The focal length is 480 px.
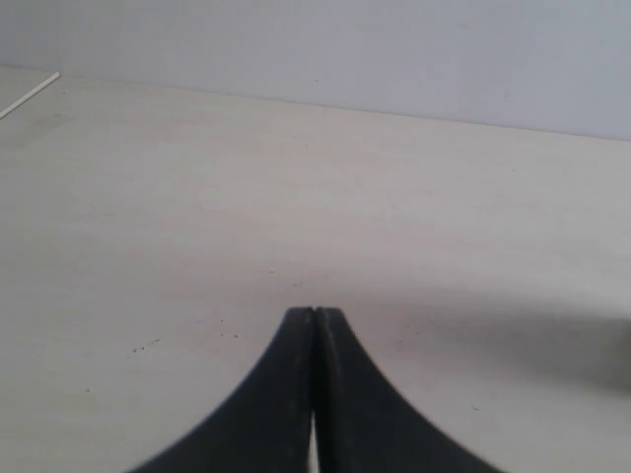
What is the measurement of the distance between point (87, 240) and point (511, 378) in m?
0.335

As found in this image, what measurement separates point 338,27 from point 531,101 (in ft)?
0.897

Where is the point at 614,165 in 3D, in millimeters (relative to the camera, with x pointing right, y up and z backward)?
(371, 61, -604)

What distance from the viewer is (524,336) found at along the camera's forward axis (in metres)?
0.358

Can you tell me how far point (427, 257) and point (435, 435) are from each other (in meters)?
0.363

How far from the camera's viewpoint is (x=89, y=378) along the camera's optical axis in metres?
0.296

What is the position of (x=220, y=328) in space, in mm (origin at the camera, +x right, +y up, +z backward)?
(-65, -79, -336)

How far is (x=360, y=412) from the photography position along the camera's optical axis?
73 mm

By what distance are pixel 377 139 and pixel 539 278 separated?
0.868 ft

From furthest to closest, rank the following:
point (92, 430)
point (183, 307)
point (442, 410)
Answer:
1. point (183, 307)
2. point (442, 410)
3. point (92, 430)

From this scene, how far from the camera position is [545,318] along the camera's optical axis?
37.5 centimetres

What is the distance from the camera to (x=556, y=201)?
20.48 inches

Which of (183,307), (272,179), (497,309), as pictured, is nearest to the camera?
(183,307)

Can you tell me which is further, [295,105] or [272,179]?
[295,105]

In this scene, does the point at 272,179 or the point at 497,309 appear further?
the point at 272,179

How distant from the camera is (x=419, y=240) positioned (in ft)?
1.444

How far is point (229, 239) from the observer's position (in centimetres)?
41.5

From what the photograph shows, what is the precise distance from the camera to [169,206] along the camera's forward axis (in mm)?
446

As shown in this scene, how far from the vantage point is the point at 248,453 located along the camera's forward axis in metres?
0.061

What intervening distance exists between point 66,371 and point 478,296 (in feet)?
0.976

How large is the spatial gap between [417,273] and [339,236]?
7.6 cm

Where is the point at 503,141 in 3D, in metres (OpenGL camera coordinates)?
(0.246, 0.095, -0.633)

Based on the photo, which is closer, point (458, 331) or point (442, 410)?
point (442, 410)
